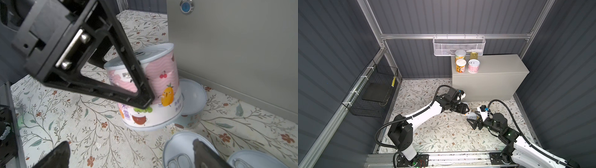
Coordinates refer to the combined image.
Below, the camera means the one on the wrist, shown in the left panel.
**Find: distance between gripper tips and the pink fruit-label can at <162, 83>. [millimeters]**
54 millimeters away.

